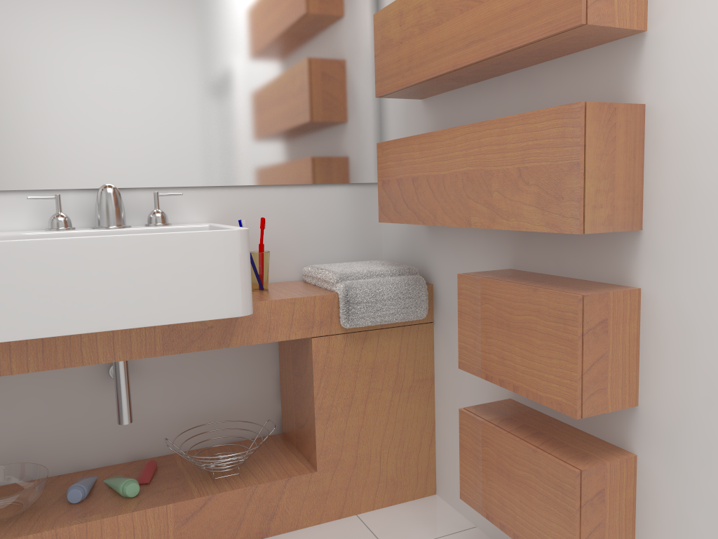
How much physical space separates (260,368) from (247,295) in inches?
25.9

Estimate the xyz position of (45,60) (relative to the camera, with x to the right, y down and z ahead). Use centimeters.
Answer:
(-91, -60, 179)

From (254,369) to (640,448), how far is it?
4.21 feet

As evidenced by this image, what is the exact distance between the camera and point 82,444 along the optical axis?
1942mm

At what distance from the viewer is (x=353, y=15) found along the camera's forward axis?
7.10 ft

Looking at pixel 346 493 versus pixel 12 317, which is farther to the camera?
pixel 346 493

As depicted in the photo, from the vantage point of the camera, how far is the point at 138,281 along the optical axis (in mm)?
1444

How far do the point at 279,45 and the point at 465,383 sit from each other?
1.25m

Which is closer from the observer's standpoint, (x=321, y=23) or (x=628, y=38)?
(x=628, y=38)

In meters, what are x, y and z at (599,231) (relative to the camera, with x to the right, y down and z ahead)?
(0.46, -0.07, 1.19)

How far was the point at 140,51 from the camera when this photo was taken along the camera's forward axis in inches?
74.7

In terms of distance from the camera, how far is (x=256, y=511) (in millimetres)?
1821

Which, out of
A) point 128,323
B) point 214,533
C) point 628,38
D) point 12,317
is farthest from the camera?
point 214,533

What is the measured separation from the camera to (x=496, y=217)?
4.59 ft

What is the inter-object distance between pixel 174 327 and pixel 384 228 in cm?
90

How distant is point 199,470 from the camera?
6.30 ft

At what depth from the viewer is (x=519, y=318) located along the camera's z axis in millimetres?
1349

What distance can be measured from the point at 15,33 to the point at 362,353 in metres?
1.36

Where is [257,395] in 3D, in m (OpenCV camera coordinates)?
(-0.35, 0.44, 2.16)

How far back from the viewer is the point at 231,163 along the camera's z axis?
2.04m

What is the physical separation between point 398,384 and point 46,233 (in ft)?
3.69

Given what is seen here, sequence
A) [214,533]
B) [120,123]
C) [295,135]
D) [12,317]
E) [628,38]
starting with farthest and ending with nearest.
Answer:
[295,135] → [120,123] → [214,533] → [12,317] → [628,38]

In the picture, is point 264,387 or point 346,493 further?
point 264,387
